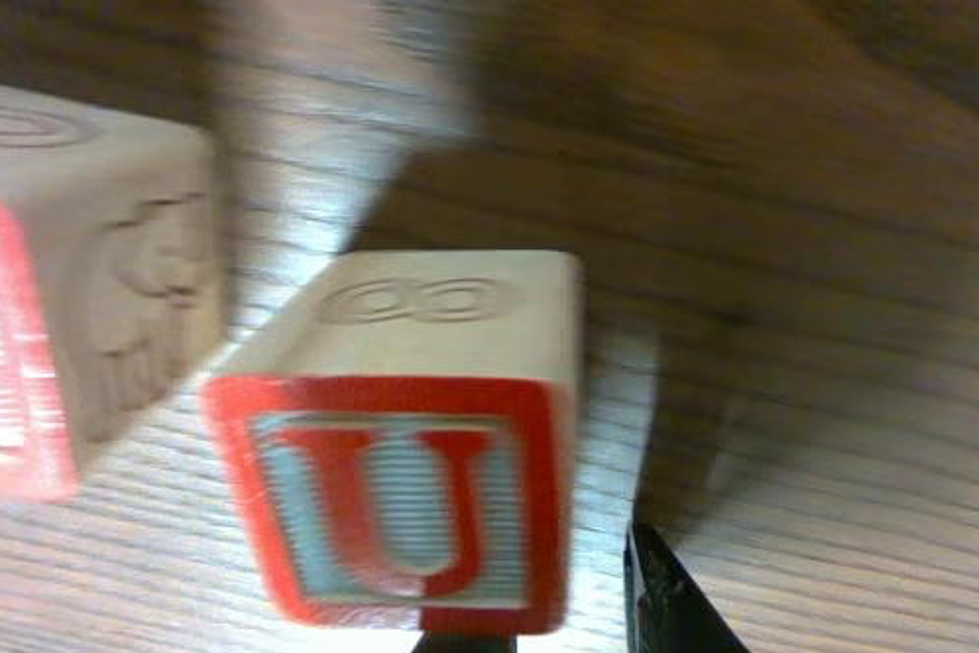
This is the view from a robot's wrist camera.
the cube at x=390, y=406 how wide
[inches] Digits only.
1.2
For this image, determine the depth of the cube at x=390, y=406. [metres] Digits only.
0.051
